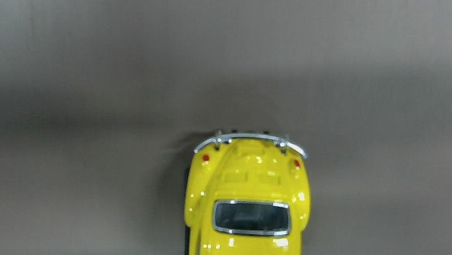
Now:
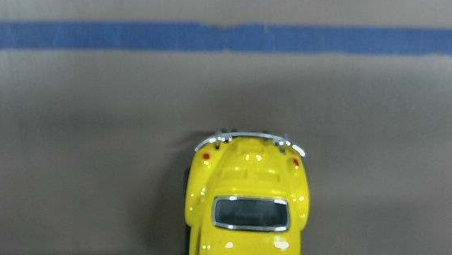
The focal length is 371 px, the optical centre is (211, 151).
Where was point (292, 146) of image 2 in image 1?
moved
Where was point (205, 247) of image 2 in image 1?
moved
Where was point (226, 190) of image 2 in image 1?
moved
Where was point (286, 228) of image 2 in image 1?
moved
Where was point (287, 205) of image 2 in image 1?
moved
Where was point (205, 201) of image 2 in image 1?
moved
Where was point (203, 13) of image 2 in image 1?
out of view
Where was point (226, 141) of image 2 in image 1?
moved
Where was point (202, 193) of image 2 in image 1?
moved
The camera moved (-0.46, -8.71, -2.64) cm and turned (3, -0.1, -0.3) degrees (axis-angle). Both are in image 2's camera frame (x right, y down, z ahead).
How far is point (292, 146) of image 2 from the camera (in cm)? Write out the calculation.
Same point in image 1: it moved, so can't triangulate
Depth by eye ≈ 15.1 cm
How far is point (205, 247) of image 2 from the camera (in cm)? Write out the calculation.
Same point in image 1: it moved, so can't triangulate
Depth by eye ≈ 13.0 cm
